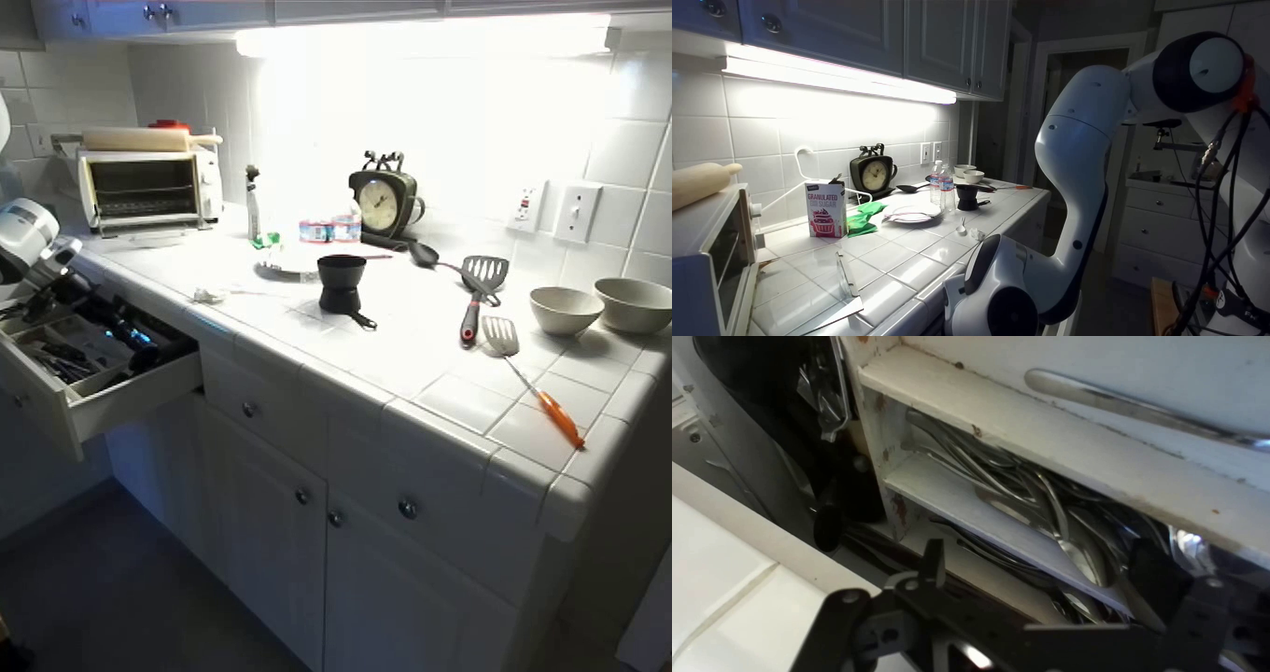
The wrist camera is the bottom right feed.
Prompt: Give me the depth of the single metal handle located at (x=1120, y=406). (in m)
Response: Its depth is about 0.155 metres.

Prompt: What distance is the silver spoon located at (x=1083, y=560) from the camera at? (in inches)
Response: Close to 7.9 inches.

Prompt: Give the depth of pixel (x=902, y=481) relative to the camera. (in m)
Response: 0.239 metres.

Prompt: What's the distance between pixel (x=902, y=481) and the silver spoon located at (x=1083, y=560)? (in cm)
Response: About 13.0 centimetres, straight-line.

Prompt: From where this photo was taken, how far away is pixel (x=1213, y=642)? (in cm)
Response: Looks like 8.1 centimetres.

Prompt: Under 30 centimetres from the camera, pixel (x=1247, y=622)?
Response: yes

